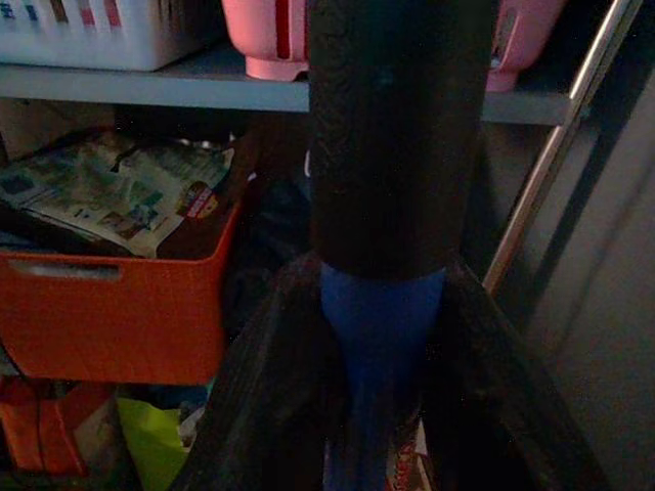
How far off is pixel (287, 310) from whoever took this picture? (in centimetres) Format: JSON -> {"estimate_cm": 6.5}
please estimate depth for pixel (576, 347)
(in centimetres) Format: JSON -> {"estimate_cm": 41.0}
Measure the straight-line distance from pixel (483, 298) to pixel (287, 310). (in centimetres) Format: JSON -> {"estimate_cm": 3.2}
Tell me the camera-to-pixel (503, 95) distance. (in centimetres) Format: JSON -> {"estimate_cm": 31.3}
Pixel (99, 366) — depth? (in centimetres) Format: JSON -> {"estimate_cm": 47.3}
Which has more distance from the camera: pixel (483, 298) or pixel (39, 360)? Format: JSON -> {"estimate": "pixel (39, 360)"}
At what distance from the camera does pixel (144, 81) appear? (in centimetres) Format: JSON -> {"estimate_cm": 31.1}
